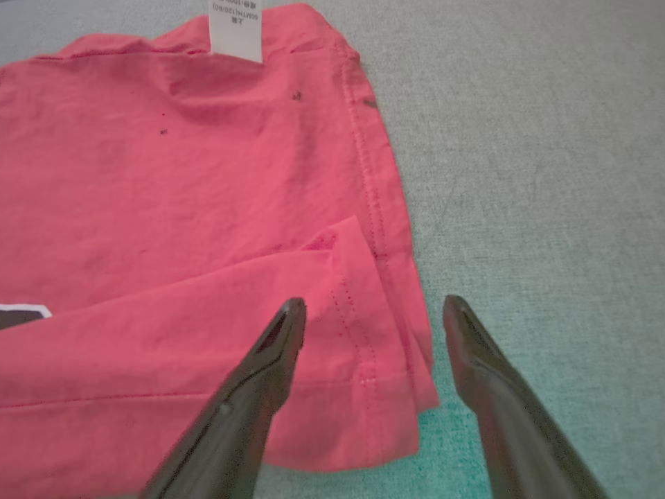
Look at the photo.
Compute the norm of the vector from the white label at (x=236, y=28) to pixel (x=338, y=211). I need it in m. roughly 0.109 metres
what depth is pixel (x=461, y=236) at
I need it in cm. roughly 15.4 centimetres
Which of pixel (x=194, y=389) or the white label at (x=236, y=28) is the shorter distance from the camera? pixel (x=194, y=389)
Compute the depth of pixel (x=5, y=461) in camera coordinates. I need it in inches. roughly 4.3 inches
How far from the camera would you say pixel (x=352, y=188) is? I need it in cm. roughly 15.4 centimetres
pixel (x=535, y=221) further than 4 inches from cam yes
